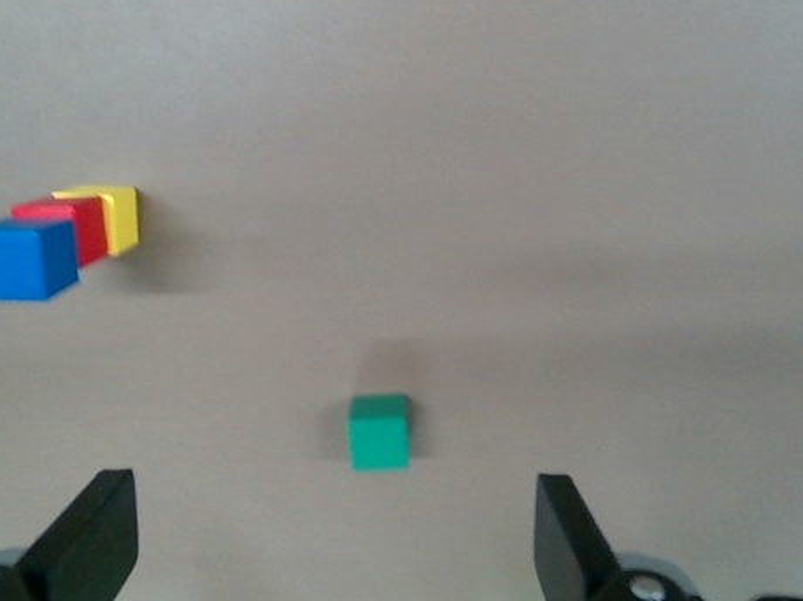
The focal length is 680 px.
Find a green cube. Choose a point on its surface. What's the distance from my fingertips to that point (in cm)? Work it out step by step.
Where the fingertips would meet: pixel (343, 491), depth ≈ 16.4 cm
Green cube: pixel (377, 417), depth ≈ 57.8 cm
Ahead = object depth - fingertip depth = 57.8 - 16.4 = 41.4 cm
Right of the fingertips ≈ 0.2 cm
Down from the fingertips ≈ 8.8 cm
Distance = √(ahead² + right² + down²) = √(41.4² + 0.2² + 8.8²) = 42.3 cm
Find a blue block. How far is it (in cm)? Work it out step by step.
Pixel: (23, 260)
Edges: (23, 221), (23, 300)
Span in pixels = 300 - 221 = 79 px
Real span ≈ 5.3 cm
Distance = focal length × real span / span in pixels = 680 × 5.3 / 79 = 45.6 cm
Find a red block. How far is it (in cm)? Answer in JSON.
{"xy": [81, 211], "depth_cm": 49.9}
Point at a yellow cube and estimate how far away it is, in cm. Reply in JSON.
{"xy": [121, 198], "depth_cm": 55.6}
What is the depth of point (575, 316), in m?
0.599
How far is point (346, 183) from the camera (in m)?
0.579
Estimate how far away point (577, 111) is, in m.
0.560
